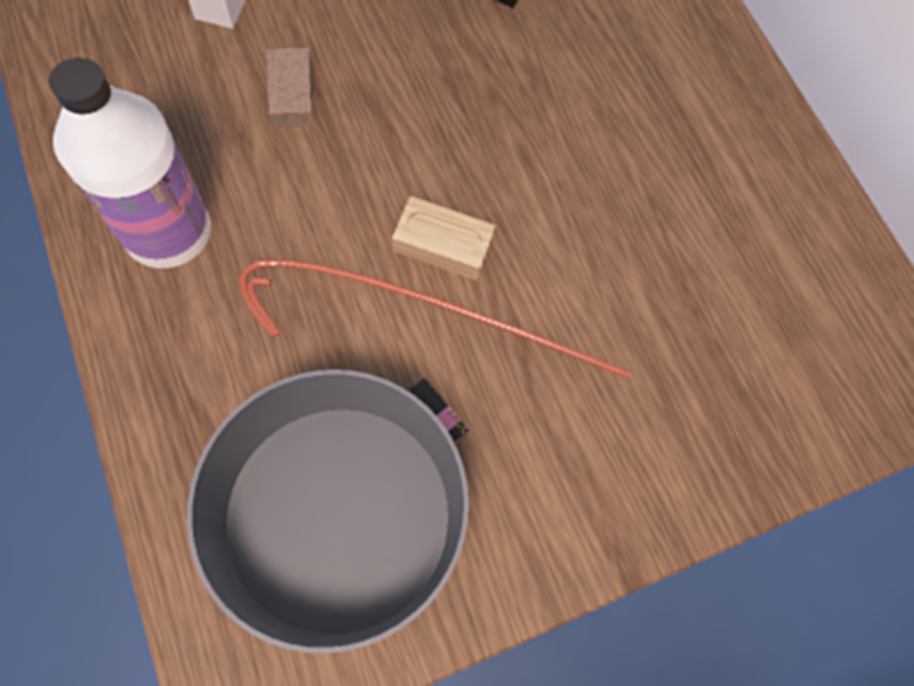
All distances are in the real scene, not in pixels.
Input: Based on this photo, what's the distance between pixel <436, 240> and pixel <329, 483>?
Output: approx. 20.5cm
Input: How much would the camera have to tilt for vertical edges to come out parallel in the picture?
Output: approx. 70°
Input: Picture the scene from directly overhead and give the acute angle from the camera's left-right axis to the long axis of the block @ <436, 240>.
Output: approx. 19°
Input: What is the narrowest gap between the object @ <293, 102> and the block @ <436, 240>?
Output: approx. 11.4cm
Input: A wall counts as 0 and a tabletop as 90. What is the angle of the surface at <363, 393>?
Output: approx. 3°
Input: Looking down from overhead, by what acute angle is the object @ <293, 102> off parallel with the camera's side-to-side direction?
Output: approx. 84°
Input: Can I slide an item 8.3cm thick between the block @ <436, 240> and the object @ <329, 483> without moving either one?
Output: yes
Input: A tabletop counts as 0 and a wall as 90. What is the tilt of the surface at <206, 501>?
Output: approx. 88°
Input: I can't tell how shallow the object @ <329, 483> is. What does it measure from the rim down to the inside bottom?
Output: approx. 7.6cm
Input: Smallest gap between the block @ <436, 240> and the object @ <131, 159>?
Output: approx. 14.6cm
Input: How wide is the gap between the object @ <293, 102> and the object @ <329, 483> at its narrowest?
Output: approx. 24.6cm
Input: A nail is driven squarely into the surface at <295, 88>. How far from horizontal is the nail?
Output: approx. 90°
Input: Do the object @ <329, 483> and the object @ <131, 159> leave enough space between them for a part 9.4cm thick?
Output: yes
